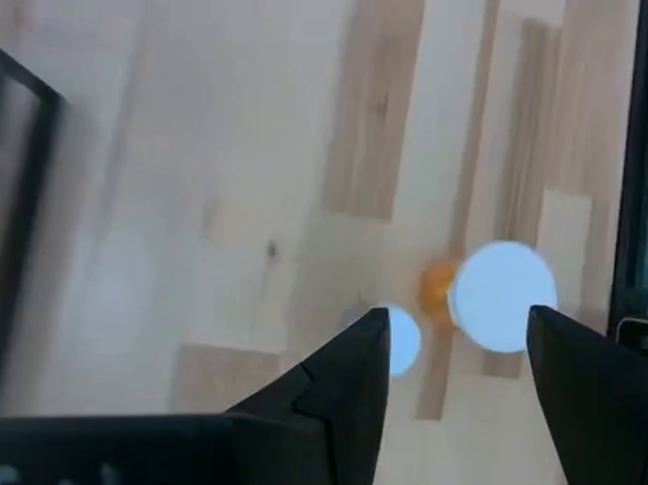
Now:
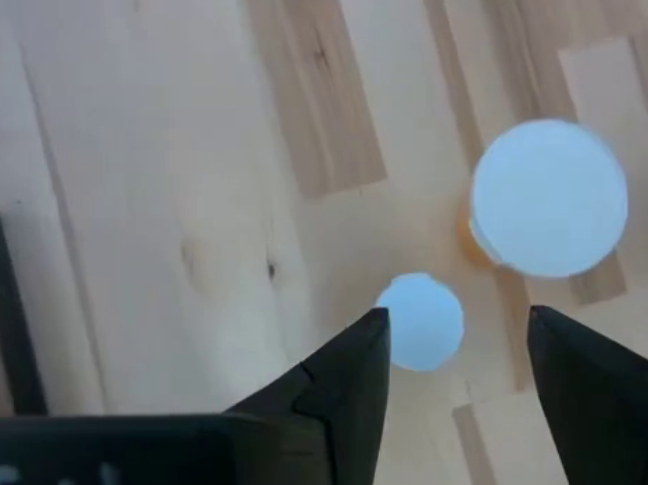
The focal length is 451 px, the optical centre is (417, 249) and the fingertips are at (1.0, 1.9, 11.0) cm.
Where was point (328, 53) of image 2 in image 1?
[387, 110]
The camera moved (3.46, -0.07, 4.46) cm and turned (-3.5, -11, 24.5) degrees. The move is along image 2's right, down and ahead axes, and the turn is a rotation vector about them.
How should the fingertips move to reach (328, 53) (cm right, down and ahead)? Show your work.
In image 1: (387, 110)
Lens distortion: small
Corrected for the turn = (387, 110) rotated by (3.5, 11, -24.5) degrees = (410, 88)
Parallax in x = 410 - 328 = 82 px
Pixels from centre = 410 - 417 = -7 px
Depth = (focal length · move right - pixels from centre · move ahead) / parallax = (451 · 3.46 - (-7) · 4.46) / 82 = (1560.46 - (-31.22)) / 82 = 1591.68 / 82 = 19.4 cm
Right of the camera = (x - centre x) · depth / focal length = (328 - 417) · 19.4 / 451 = -3.8 cm
Down from the camera = (y - centre y) · depth / focal length = (53 - 249) · 19.4 / 451 = -8.4 cm
From the fingertips = (right, down, depth) - fingertips = (-3.8, -8.4, 19.4) - (1.0, 1.9, 11.0) = (-4.8, -10.3, 8.4) cm
Would the fingertips close on that exact spot? no
